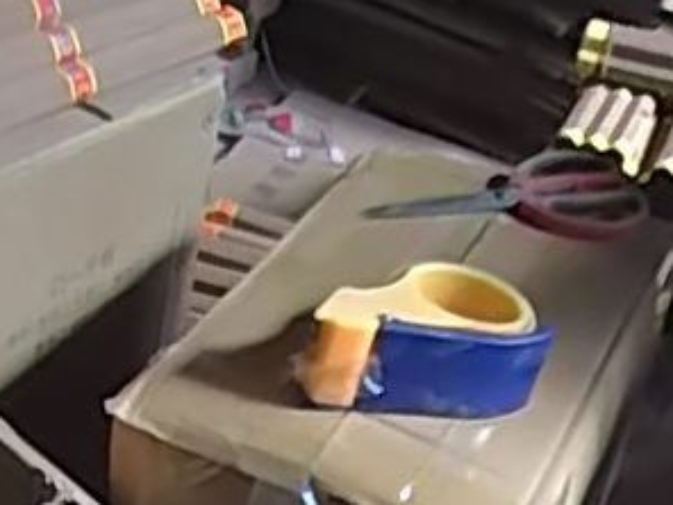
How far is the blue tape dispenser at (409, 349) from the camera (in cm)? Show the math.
Endpoints: (313, 333), (550, 346)
Actual size ~ 14.7 cm
Size in the image = sqrt((550 - 313)**2 + (346 - 333)**2) = 237 px
Focal length ~ 1340 px
Distance from the camera = focal length * actual size / size in the image = 1340 * 14.7 / 237 = 83.1 cm
